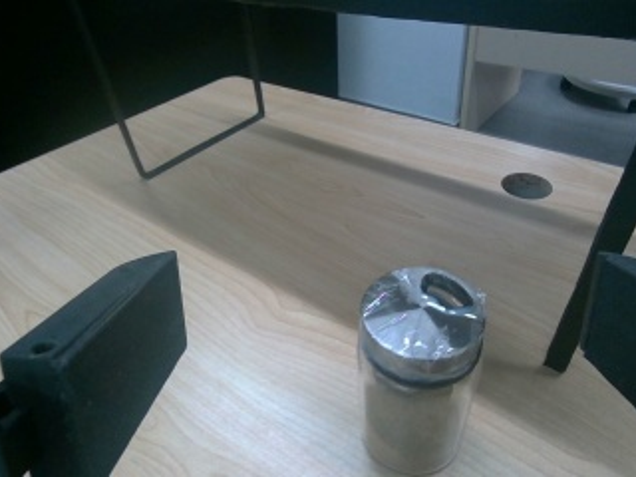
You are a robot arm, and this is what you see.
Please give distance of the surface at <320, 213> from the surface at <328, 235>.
4.2 centimetres
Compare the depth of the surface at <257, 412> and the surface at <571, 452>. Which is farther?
The surface at <257, 412>
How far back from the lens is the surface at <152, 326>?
8.4 centimetres
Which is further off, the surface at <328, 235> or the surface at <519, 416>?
The surface at <328, 235>
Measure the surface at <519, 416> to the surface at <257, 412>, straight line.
18.2 centimetres
